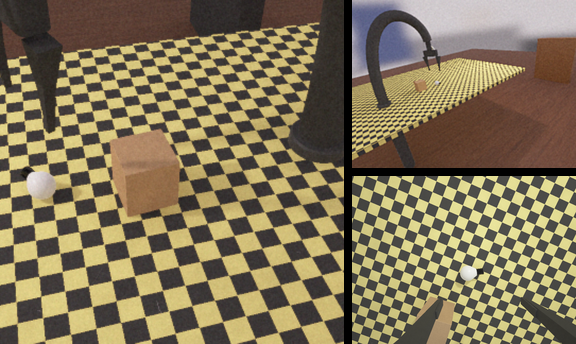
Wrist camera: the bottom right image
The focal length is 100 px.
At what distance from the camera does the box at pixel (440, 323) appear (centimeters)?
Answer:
19.1 cm from the camera.
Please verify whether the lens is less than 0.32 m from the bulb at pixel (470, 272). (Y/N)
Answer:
Y
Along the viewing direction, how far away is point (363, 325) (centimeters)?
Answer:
That's 27.4 cm.
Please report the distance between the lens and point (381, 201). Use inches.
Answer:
Close to 9.6 in.
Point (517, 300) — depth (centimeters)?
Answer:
The depth is 26.9 cm.
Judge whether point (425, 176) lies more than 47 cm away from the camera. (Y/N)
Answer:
N
